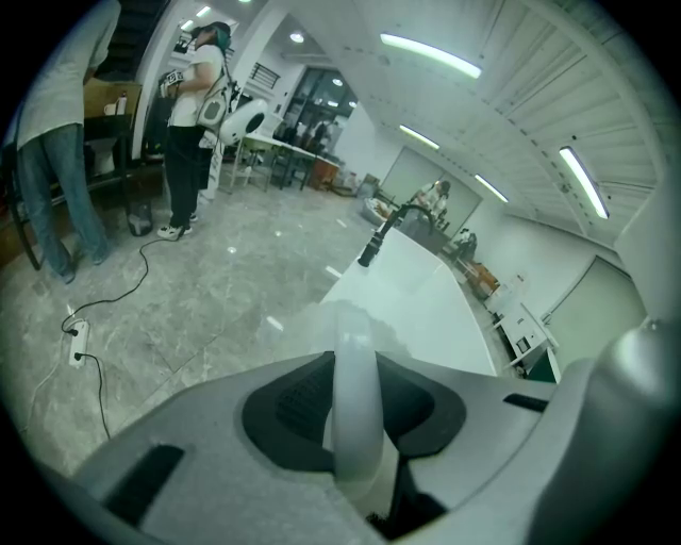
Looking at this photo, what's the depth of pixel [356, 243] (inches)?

Its depth is about 89.6 in.

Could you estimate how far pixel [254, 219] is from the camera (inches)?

60.6 in, roughly.

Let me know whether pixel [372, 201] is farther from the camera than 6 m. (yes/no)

no

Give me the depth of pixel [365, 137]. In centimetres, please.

The depth is 417.2 cm.

